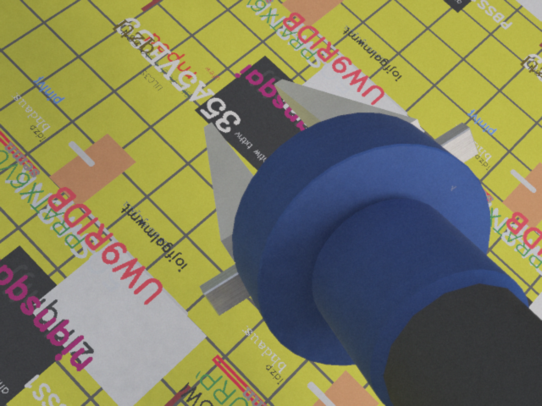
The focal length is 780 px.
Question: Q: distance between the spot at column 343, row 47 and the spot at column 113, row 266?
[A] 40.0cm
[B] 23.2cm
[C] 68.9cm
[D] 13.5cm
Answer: B

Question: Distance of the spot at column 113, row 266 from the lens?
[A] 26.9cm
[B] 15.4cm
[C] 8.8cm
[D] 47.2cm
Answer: D

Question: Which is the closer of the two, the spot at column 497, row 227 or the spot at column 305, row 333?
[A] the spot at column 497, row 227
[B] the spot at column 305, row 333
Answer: B

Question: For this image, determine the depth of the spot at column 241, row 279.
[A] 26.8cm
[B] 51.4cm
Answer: A

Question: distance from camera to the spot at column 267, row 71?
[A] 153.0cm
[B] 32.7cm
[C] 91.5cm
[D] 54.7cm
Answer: D

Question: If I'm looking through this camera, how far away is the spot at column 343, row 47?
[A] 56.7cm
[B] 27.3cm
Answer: A

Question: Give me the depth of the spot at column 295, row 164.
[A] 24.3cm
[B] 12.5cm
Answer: A

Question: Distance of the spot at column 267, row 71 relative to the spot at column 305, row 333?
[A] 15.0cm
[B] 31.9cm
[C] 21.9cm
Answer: B

